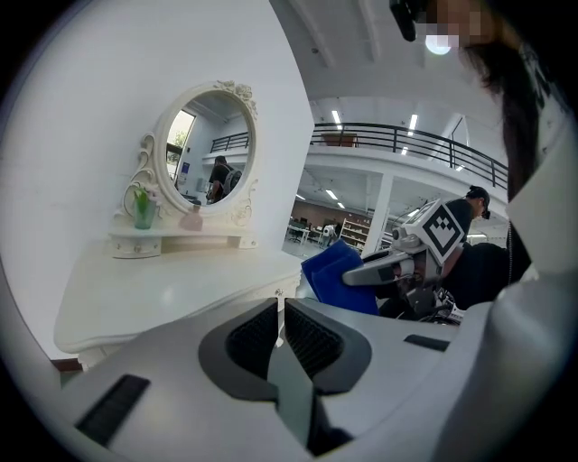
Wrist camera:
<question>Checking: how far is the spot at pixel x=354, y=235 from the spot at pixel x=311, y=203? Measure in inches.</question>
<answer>90.2 in</answer>
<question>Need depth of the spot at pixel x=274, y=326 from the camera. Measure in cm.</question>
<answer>9.4 cm</answer>
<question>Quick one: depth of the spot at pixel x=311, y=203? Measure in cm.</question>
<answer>571.3 cm</answer>
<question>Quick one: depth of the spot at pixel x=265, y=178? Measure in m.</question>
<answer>0.876 m</answer>
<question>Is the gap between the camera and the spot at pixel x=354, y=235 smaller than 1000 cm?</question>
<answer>yes</answer>
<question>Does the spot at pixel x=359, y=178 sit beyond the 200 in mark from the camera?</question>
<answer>no</answer>
